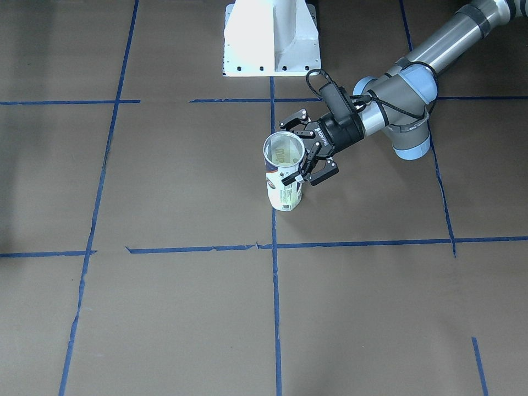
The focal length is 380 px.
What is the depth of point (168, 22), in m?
1.089
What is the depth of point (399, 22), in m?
1.132
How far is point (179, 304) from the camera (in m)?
0.778
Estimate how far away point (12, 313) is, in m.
0.753
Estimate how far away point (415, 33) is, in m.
1.122
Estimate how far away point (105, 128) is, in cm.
93.3
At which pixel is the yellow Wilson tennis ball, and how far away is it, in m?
(280, 153), 0.765 m
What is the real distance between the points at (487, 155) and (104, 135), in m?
0.953
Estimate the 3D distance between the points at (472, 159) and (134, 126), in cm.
84.8
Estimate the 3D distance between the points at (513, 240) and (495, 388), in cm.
32.2
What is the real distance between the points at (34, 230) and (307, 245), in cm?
59.3
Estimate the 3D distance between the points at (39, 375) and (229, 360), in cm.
35.1
